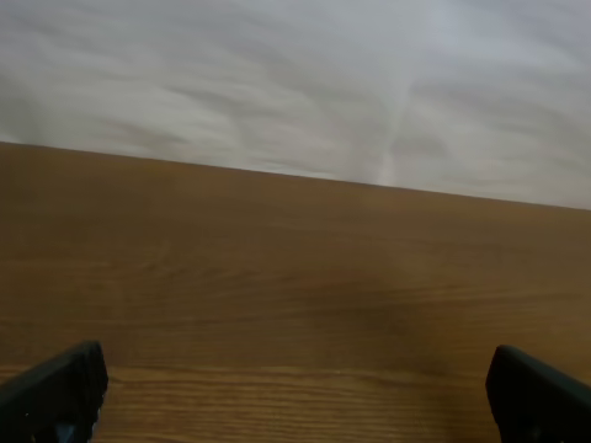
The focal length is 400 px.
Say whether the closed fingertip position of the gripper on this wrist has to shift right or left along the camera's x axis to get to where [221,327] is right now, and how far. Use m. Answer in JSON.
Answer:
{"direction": "left", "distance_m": 0.063}

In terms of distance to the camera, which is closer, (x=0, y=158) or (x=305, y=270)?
(x=305, y=270)

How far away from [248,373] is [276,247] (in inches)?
7.05

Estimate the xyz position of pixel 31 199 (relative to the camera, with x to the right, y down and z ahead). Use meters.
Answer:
(-0.304, -0.025, 0.453)

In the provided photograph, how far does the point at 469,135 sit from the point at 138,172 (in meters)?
0.525

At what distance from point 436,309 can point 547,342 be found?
11.3 cm

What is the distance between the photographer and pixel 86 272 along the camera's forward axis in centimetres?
36.9

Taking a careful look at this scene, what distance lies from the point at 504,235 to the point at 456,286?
0.652 feet

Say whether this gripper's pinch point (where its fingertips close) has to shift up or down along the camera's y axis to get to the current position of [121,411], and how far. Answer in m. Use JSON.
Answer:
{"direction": "down", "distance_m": 0.090}

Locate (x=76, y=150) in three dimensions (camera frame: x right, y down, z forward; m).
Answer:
(-0.325, -0.105, 0.587)

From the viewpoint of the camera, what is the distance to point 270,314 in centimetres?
36.6

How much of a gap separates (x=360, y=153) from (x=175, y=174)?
292 millimetres

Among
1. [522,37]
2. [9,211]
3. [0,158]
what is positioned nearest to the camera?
[9,211]

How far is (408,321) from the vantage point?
392mm

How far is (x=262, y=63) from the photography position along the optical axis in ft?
1.843

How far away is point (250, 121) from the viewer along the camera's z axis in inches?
23.76

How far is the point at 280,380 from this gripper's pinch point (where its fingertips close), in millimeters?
227

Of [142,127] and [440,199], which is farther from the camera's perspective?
[440,199]

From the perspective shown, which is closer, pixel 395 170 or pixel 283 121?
pixel 283 121

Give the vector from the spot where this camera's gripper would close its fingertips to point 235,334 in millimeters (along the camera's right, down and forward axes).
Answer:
(-50, 60, 241)

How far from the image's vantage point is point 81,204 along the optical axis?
1.527ft

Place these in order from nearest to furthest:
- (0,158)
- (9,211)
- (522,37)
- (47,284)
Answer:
(47,284) < (9,211) < (0,158) < (522,37)

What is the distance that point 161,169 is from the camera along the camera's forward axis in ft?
1.920

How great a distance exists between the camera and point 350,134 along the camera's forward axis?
0.633 m

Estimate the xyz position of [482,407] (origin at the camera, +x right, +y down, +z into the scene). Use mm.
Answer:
(149, 149, 317)

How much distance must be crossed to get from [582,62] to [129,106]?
0.690m

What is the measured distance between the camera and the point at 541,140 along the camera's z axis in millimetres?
681
